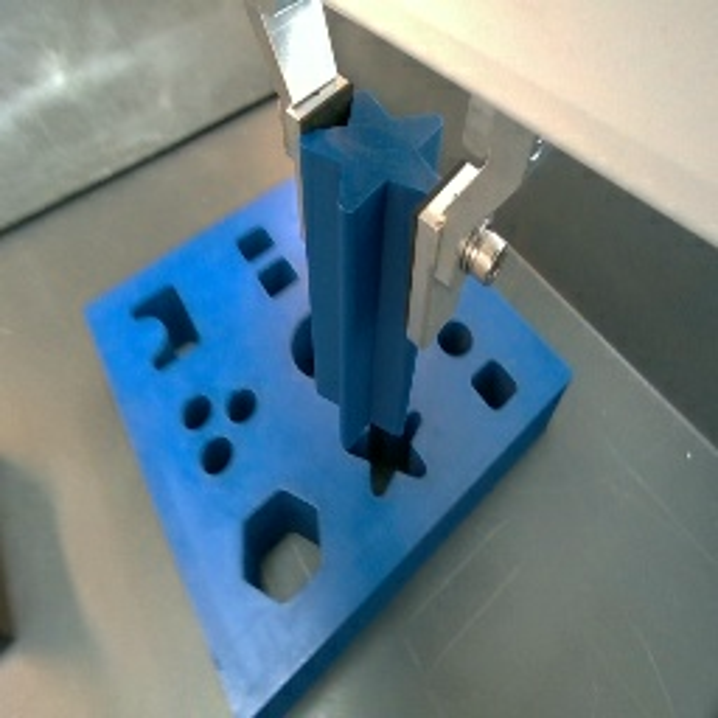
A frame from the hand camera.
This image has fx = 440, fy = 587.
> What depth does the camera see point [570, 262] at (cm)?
34.0 centimeters.
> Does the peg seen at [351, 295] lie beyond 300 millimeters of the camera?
no
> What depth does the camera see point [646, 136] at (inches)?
2.7 inches or so.
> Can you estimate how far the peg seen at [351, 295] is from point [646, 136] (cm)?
I get 7.8 centimeters.
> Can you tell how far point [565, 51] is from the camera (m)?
Approximately 0.072 meters.
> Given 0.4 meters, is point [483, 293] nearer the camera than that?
yes
